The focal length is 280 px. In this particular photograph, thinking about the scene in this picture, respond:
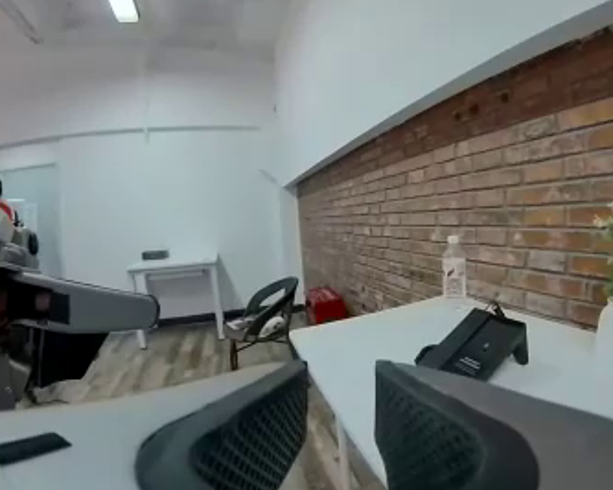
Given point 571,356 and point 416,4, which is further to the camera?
point 416,4

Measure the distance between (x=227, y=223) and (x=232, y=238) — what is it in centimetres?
17.4

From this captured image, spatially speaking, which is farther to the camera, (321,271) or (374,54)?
(321,271)

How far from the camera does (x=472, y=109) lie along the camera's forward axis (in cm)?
74.4

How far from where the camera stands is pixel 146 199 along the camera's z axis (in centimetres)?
282.3

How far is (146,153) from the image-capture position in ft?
9.137

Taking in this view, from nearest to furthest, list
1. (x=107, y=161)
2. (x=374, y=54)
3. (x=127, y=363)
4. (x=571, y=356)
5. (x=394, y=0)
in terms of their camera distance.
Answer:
(x=571, y=356) → (x=394, y=0) → (x=374, y=54) → (x=127, y=363) → (x=107, y=161)

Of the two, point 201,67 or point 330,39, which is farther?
point 201,67

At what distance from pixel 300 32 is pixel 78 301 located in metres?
2.496

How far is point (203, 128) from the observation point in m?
2.895

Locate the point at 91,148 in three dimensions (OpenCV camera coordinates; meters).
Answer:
(-2.431, -1.032, 2.626)

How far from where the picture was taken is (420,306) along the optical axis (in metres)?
0.855

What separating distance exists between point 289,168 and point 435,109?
180.1cm

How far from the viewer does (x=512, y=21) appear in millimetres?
421

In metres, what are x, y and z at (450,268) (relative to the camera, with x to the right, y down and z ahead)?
(0.424, 0.073, 0.761)

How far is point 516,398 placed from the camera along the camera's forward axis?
0.067 m

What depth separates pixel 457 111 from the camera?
80.7cm

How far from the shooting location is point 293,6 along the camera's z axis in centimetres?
206.0

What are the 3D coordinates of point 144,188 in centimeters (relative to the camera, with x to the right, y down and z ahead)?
(-177.7, -58.9, 281.1)

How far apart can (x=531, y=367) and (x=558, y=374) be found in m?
0.056

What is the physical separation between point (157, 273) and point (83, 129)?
1844mm

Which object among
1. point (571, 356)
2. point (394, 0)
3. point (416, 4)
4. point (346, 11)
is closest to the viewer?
point (571, 356)

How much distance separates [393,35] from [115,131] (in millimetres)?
3104
